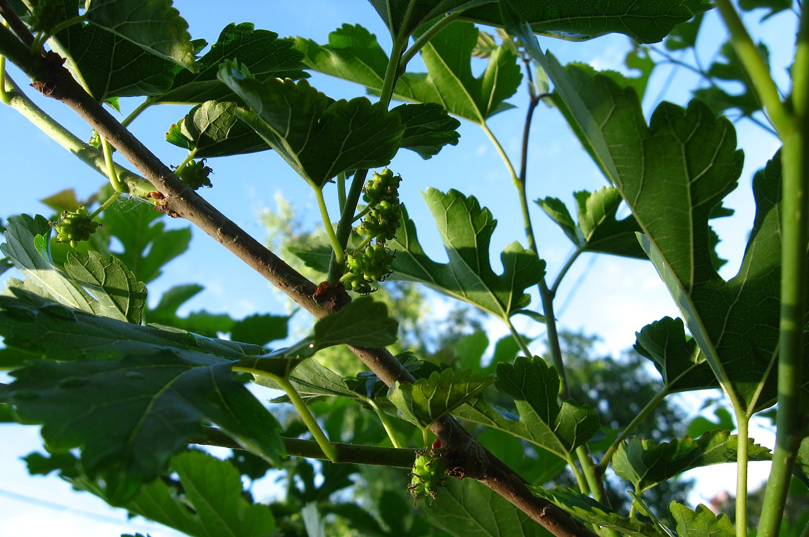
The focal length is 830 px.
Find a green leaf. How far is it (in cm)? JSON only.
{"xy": [683, 230], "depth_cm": 19.0}
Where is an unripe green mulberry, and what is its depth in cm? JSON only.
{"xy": [367, 268], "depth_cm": 20.5}
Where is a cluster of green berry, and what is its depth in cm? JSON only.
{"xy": [374, 231], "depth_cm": 20.7}
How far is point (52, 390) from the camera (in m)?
0.154
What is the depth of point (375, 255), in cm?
20.6
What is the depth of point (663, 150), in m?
0.175
